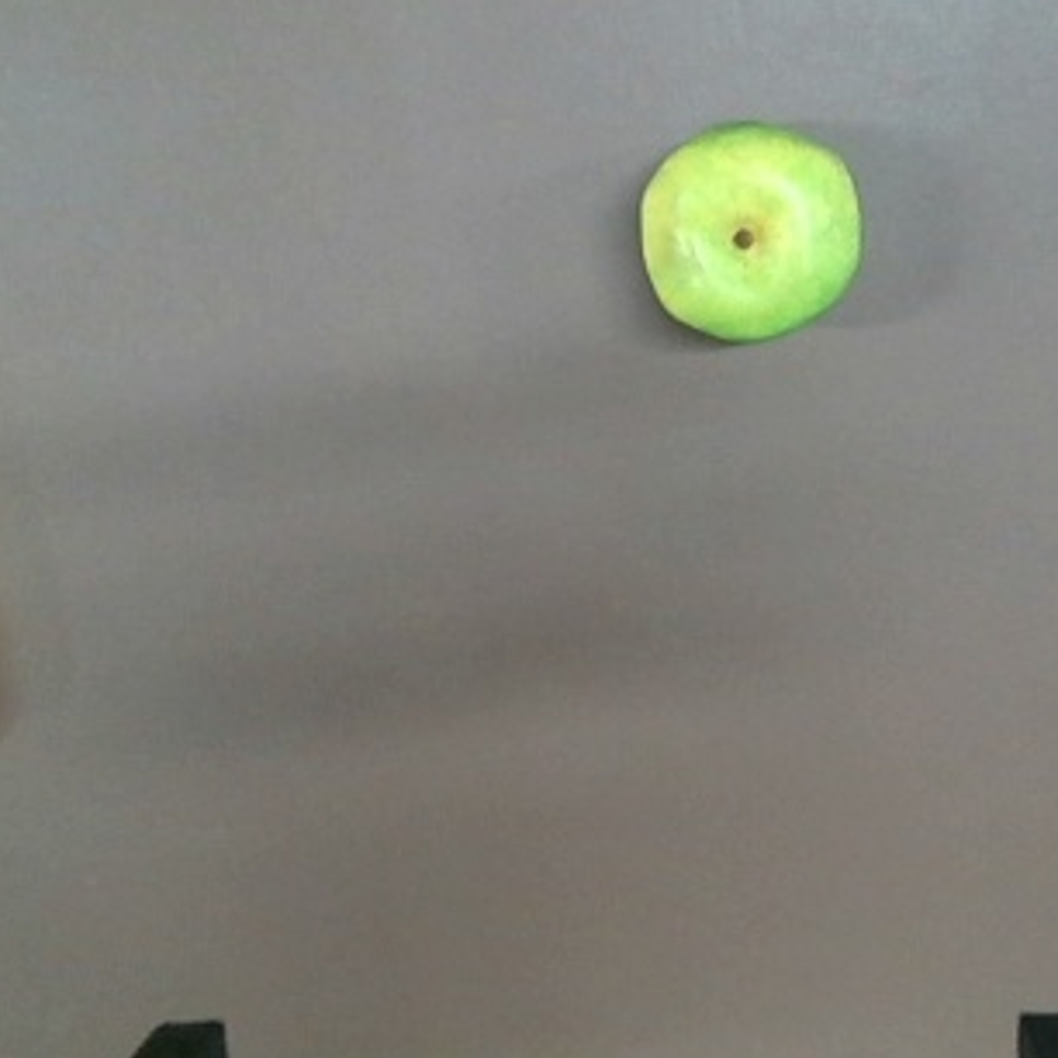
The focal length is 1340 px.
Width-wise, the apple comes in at 7cm.
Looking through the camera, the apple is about 44cm away.
